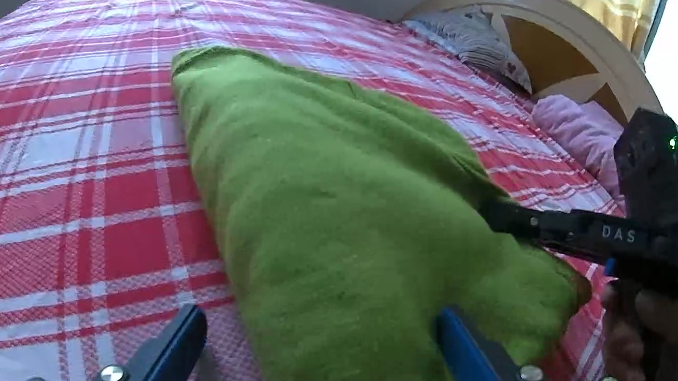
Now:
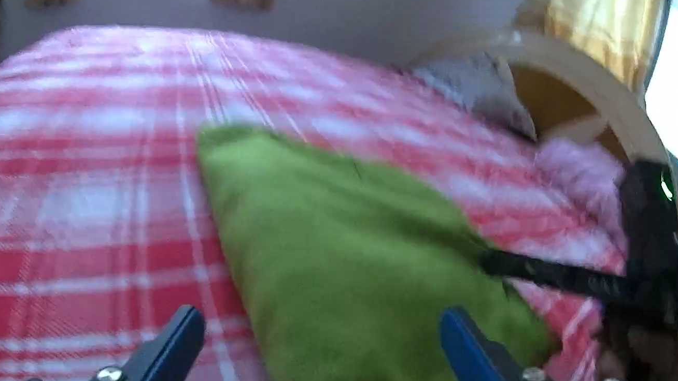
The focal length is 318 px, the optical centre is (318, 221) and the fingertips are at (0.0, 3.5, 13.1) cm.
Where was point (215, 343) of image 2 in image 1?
[183, 294]
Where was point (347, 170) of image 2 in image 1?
[343, 91]
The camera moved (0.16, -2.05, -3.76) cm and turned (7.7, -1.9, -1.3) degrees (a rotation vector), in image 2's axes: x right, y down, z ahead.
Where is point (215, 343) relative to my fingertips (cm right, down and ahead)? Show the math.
Match in image 1: (183, 294)
Lens distortion: significant, but it mostly cancels in the depth
With the camera's turn undone = (183, 294) rotated by (-7.7, 1.9, 1.3) degrees = (188, 336)
Shift in x = 188 − 215 = -27 px
Pixels from centre = 188 − 318 = -130 px
Depth = (focal length × move right − pixels from centre × move ahead) ÷ shift = (318 × 0.16 − (-130) × (-3.76)) ÷ (-27) = (50.88 − 488.8) ÷ (-27) = -437.92 ÷ (-27) = 16.2 cm
Right of the camera ≈ -5.8 cm
Down from the camera ≈ 6.8 cm
From the fingertips = (right, down, depth) − fingertips = (-5.8, 6.8, 16.2) − (0.0, 3.5, 13.1) = (-5.8, 3.3, 3.1) cm
Would closing now pinch that exact spot? no
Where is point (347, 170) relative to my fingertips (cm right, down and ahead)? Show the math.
Match in image 1: (343, 91)
Lens distortion: too large to triangulate
Estimated depth ≈ 27.7 cm
Right of the camera = (x − centre x) × depth ÷ focal length = (347 − 318) × 27.7 ÷ 318 = 2.5 cm
Down from the camera = (y − centre y) × depth ÷ focal length = (170 − 221) × 27.7 ÷ 318 = -4.4 cm
From the fingertips = (right, down, depth) − fingertips = (2.5, -4.4, 27.7) − (0.0, 3.5, 13.1) = (2.5, -7.9, 14.6) cm
Would closing now pinch that exact spot? no
